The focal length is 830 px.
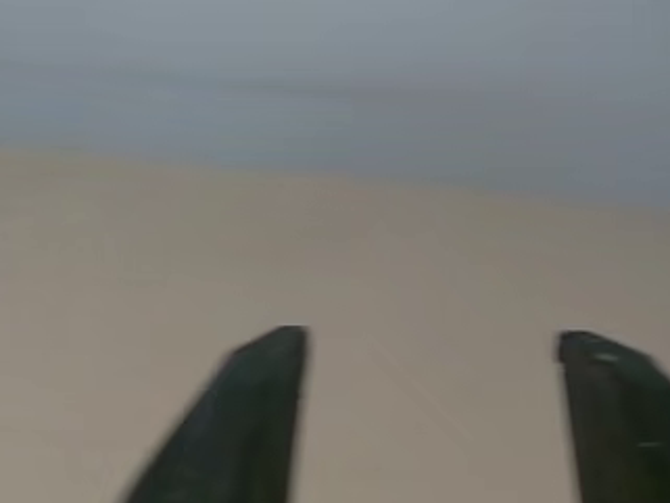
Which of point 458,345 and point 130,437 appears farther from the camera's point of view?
point 458,345

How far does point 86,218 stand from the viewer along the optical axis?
828mm

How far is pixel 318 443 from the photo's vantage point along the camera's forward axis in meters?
0.48

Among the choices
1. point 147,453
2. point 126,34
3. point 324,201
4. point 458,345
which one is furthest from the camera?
point 126,34

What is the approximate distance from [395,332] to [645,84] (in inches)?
34.08

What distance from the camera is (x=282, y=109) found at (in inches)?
54.28

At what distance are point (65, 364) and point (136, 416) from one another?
0.08m

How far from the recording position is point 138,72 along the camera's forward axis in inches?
54.42

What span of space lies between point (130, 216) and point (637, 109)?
33.67 inches

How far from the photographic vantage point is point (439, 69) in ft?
4.35

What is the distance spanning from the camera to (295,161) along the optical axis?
1.41m

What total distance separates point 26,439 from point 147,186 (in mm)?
517

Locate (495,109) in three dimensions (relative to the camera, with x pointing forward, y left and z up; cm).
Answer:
(133.9, -26.1, 22.9)

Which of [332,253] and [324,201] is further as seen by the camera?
[324,201]

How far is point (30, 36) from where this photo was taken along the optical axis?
4.529 feet

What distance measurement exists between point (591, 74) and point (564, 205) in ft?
1.34

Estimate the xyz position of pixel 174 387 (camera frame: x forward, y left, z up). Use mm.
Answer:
(529, 103, -88)

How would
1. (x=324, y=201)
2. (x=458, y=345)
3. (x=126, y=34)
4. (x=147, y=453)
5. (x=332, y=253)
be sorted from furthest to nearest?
(x=126, y=34), (x=324, y=201), (x=332, y=253), (x=458, y=345), (x=147, y=453)

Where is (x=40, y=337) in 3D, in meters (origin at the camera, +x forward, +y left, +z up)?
(0.580, 0.208, -0.061)

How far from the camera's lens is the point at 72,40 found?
137.5 centimetres

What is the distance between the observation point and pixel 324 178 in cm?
102.6

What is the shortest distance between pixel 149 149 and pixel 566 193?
2.342 ft
